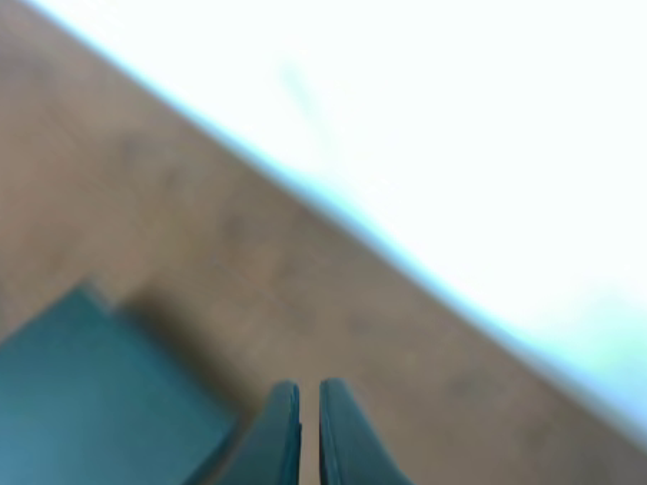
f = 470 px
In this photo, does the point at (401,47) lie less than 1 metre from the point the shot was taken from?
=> yep
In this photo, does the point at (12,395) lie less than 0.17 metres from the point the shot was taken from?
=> nope
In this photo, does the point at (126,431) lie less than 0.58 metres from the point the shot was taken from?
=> yep
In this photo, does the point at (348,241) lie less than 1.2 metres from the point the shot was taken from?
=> yep
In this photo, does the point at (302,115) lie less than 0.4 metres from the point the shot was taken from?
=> nope
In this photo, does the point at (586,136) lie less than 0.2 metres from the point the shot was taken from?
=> nope
